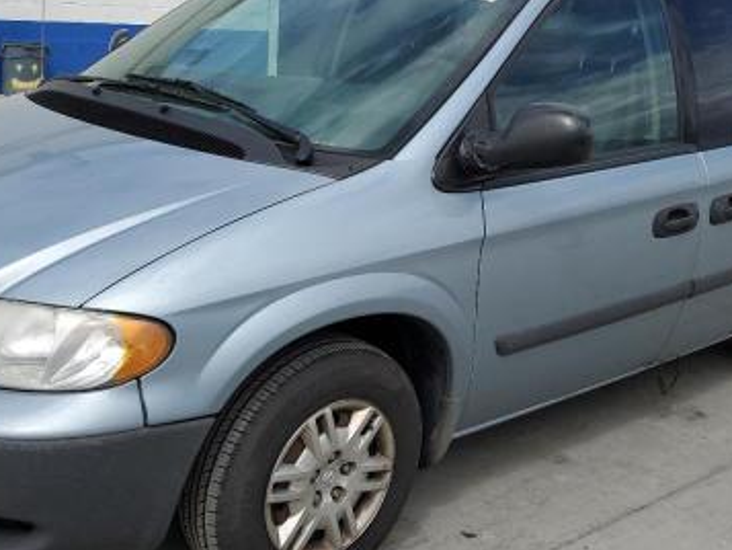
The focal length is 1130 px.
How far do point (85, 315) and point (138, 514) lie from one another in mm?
483

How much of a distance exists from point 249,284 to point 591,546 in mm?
1465

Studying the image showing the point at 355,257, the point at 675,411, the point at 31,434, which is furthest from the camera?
the point at 675,411

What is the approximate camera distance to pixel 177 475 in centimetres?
256

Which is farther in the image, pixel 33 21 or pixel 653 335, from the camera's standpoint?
pixel 33 21

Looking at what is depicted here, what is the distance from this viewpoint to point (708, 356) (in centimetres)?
520

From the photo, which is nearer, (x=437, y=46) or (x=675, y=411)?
(x=437, y=46)

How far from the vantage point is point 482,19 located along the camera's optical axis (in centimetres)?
330

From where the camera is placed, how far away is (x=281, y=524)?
281 cm

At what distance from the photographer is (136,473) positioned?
98.1 inches

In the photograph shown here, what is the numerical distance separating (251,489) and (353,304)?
0.51 metres

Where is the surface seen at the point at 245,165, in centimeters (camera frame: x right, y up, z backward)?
(-31, 28, -287)

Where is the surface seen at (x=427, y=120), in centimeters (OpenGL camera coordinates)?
(17, 42, -304)

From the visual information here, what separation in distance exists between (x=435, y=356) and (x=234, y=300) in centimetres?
78

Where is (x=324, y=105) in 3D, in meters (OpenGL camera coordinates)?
(-0.11, 0.47, -3.15)

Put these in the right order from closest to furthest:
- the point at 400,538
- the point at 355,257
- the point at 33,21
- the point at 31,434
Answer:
1. the point at 31,434
2. the point at 355,257
3. the point at 400,538
4. the point at 33,21

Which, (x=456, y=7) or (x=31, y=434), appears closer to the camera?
(x=31, y=434)

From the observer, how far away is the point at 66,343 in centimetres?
242

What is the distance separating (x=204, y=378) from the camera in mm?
2521

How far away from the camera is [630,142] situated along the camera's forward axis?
11.9 ft

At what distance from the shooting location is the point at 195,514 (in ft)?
8.83

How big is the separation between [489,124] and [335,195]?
58 cm

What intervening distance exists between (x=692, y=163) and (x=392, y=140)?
1291 mm
